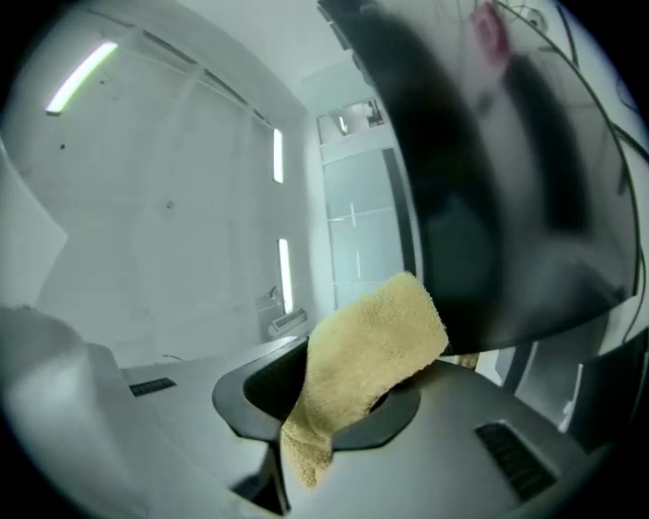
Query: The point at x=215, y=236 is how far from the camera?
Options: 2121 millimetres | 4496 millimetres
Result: 2121 millimetres
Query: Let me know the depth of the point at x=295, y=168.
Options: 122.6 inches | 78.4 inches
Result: 122.6 inches
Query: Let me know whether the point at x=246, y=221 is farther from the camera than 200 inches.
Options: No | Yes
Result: No
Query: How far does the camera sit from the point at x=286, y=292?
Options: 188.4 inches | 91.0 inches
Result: 91.0 inches
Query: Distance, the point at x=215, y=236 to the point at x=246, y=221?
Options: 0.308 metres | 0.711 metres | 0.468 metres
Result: 0.711 metres
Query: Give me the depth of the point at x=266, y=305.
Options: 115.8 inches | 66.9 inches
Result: 115.8 inches
